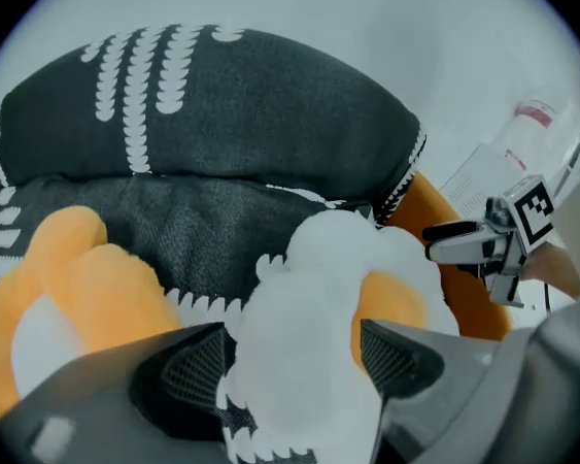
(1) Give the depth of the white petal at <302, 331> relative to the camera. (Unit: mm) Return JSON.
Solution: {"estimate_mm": 107}
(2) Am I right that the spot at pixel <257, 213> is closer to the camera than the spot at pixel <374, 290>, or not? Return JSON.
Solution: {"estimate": false}
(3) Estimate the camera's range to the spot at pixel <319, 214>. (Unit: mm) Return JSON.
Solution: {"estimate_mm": 203}
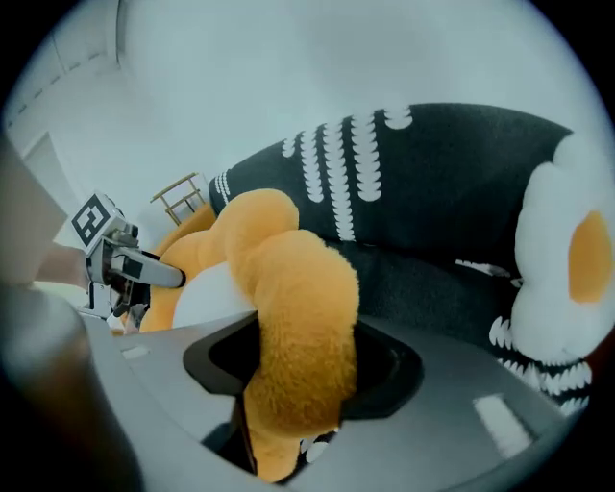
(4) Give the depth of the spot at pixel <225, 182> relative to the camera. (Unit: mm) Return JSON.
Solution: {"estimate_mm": 628}
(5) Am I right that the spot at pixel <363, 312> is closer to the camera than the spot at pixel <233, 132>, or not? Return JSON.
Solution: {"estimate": true}
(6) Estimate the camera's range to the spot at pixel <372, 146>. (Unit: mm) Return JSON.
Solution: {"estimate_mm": 219}
